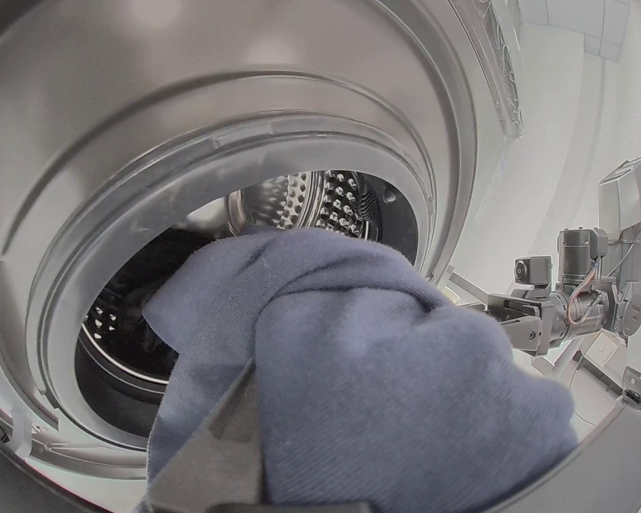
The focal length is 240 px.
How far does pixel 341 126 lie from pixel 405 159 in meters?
0.06

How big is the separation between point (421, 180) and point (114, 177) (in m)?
0.17

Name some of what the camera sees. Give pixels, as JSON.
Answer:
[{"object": "blue garment", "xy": [371, 371]}]

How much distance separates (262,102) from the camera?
6.8 cm

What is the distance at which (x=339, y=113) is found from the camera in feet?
0.29

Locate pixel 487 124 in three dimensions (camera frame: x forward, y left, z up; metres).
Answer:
(0.174, -0.155, 0.111)

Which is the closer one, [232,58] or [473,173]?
[232,58]

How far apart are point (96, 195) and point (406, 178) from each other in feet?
0.49

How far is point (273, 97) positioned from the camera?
0.228 feet

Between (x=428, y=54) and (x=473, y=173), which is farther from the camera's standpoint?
(x=473, y=173)

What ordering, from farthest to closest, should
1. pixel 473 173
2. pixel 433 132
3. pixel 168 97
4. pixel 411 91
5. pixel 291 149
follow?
pixel 473 173 > pixel 433 132 > pixel 411 91 > pixel 291 149 > pixel 168 97

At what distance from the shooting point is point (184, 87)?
52mm

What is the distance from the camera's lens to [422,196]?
16.1 centimetres

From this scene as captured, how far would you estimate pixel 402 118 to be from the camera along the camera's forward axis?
11.7 cm

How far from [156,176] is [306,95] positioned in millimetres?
61

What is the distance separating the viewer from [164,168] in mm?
59

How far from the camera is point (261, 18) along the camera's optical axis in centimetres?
5.0

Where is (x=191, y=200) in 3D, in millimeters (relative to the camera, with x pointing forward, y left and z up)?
(68, 41, 17)
